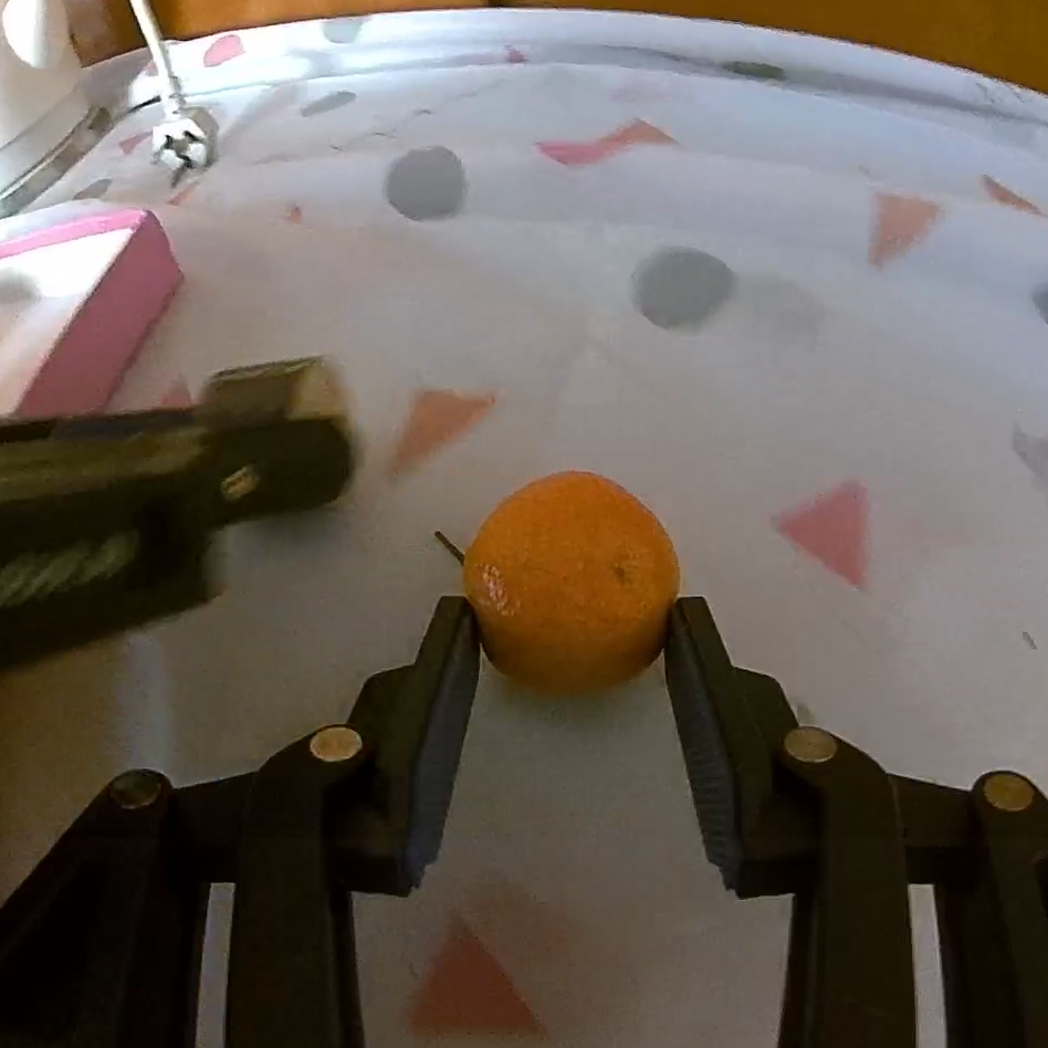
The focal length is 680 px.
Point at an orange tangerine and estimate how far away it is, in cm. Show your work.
Position in the image: (574, 577)
Edge pixels: (533, 480), (614, 687)
Span in the image = √((614 - 533)² + (687 - 480)²) = 222 px
Real span ≈ 3.8 cm
Depth = focal length · real span / span in the image = 680 · 3.8 / 222 = 11.6 cm
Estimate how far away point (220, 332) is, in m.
0.200
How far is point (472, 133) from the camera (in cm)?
26.5
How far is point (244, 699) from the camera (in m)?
0.129
